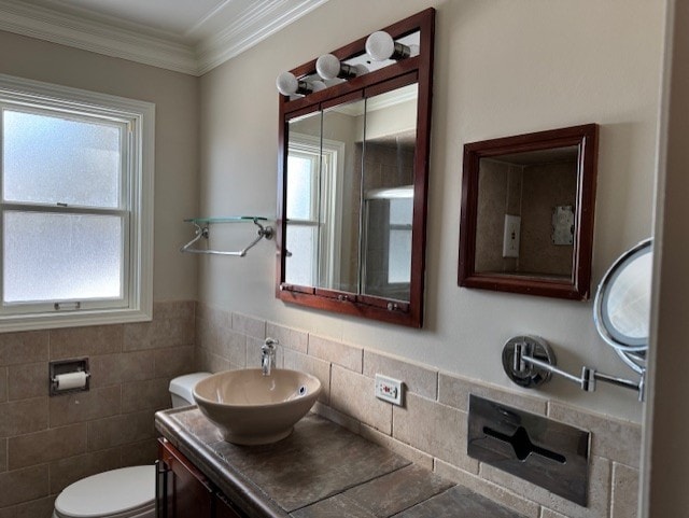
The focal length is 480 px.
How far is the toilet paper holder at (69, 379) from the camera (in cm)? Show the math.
Edges: (48, 376), (90, 376)
Physical size ~ 20.6 cm
Size in pixels = 90 - 48 = 42 px
Depth = focal length * physical size / size in pixels = 480 * 20.6 / 42 = 235.4 cm
